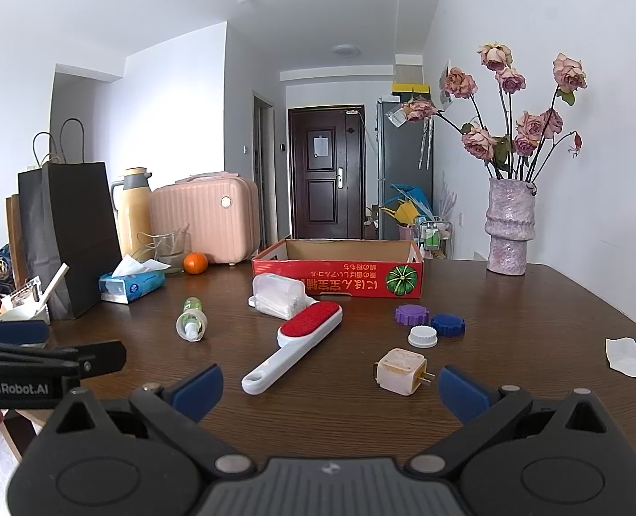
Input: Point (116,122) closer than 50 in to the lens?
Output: no
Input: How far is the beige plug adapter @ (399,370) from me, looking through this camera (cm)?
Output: 32.1 cm
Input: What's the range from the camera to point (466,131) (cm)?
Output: 65.2 cm
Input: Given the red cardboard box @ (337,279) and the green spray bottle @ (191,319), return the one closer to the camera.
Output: the green spray bottle
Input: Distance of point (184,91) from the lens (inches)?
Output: 113.3 in
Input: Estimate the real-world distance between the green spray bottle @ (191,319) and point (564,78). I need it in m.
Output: 0.813 m
